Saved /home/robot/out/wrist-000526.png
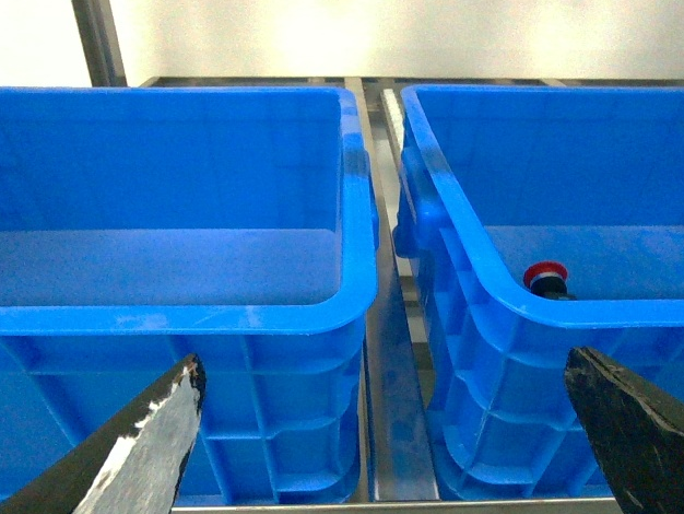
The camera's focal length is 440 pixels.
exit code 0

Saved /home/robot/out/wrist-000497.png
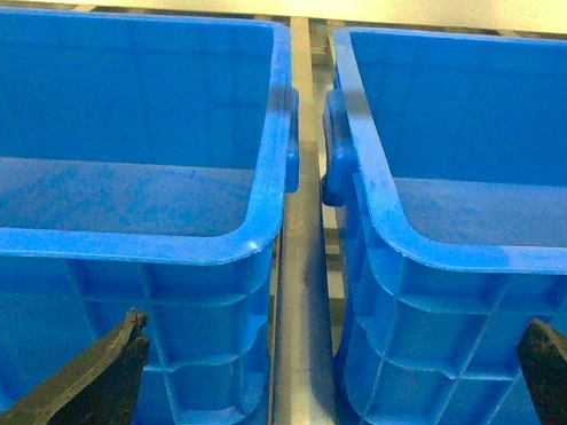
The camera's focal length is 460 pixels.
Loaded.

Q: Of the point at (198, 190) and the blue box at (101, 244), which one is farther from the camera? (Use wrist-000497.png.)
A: the point at (198, 190)
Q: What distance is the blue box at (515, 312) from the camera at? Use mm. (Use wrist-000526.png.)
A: 167 mm
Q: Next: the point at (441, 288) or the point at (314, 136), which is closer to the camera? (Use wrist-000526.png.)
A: the point at (441, 288)
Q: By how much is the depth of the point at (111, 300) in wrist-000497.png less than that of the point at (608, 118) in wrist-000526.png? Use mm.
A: 248 mm
